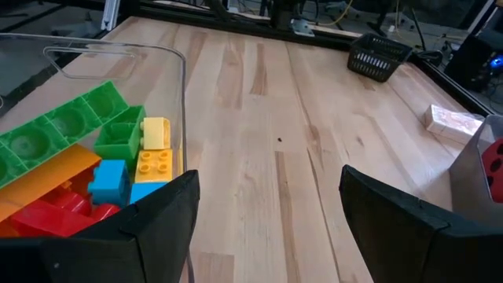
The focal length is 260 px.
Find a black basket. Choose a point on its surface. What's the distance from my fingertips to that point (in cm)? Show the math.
Where the fingertips would meet: at (274, 182), depth ≈ 10.9 cm
Black basket: at (377, 54), depth ≈ 51.6 cm
Ahead = object depth - fingertip depth = 51.6 - 10.9 = 40.7 cm
Right of the fingertips ≈ 24.8 cm
Down from the fingertips ≈ -18.9 cm
Straight-line distance = √(ahead² + right² + down²) = √(40.7² + 24.8² + (-18.9)²) = 51.3 cm
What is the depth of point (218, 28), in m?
0.621
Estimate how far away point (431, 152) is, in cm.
37.4
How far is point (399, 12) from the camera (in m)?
4.155
